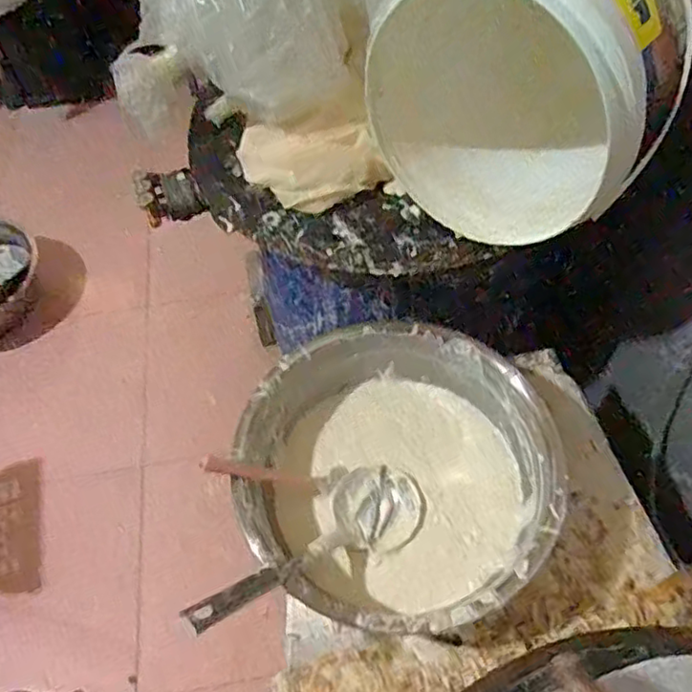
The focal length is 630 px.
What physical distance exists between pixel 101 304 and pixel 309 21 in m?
1.23

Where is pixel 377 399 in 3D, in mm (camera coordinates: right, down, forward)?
(45, 77, 915)

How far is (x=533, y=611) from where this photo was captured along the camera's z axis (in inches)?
29.92

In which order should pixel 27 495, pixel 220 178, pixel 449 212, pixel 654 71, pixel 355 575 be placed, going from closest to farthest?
pixel 654 71, pixel 355 575, pixel 449 212, pixel 220 178, pixel 27 495

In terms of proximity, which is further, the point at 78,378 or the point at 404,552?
the point at 78,378

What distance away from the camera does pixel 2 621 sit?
1.37 metres

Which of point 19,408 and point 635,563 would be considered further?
point 19,408

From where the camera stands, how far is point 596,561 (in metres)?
0.80

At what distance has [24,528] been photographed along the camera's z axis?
4.833 ft

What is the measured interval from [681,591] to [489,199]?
1.787 ft

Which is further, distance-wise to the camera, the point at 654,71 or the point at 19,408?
the point at 19,408

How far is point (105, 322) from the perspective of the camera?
1822mm

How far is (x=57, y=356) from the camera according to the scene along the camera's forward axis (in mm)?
1840

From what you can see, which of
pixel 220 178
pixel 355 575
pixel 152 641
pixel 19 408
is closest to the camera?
pixel 355 575

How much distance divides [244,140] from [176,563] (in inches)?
37.83

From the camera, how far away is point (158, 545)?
1.46 m

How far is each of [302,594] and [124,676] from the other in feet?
2.68

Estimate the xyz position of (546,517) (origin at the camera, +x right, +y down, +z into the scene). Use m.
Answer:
(0.228, 0.195, 0.721)

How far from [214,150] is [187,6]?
194 mm

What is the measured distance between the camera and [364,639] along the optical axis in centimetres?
74.9

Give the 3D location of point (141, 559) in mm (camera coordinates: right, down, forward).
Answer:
(-466, 488, 1446)

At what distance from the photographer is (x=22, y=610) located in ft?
4.56

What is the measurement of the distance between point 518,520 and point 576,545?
0.271 ft
